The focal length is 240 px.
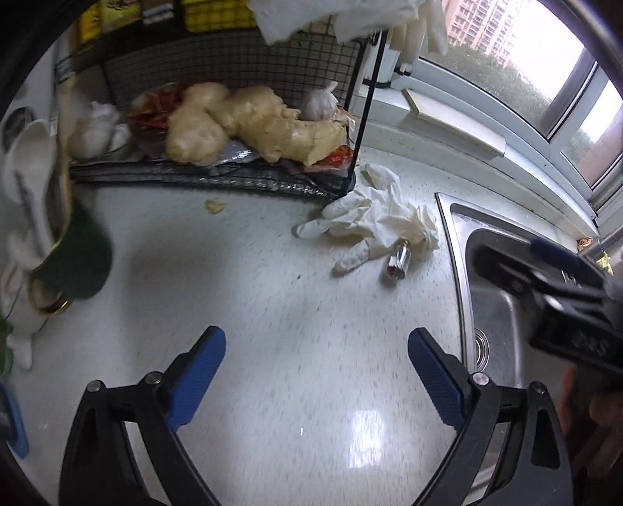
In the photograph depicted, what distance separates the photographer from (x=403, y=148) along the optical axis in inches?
12.42

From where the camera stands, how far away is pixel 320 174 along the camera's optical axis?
213 mm

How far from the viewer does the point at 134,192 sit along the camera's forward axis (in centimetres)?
23.0

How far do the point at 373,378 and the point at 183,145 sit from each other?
25.6cm

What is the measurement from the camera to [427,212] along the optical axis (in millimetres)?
239

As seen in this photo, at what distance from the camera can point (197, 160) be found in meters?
0.169

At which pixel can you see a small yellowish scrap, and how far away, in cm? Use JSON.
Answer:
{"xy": [215, 206], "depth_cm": 23.3}

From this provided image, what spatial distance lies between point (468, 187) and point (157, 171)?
0.458m

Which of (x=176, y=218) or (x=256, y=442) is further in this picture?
(x=176, y=218)

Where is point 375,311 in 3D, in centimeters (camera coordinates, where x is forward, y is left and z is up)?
(21.5, -5.7, -4.6)

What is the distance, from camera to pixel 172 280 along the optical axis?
0.196 metres

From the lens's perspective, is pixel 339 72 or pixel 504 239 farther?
pixel 504 239

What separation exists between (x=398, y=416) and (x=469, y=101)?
477 mm

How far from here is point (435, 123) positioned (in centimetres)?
26.4

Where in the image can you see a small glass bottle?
(398, 263)

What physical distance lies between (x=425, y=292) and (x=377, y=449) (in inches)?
6.59

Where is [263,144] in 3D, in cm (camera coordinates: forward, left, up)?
(18.1, 4.4, 10.1)

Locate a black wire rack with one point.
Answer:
(218, 171)

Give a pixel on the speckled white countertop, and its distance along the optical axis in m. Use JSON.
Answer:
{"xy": [253, 292], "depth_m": 0.205}

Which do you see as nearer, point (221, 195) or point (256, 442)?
point (256, 442)

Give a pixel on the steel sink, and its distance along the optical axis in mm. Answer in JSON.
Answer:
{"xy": [491, 296], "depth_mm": 446}

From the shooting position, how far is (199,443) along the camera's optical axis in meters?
0.138
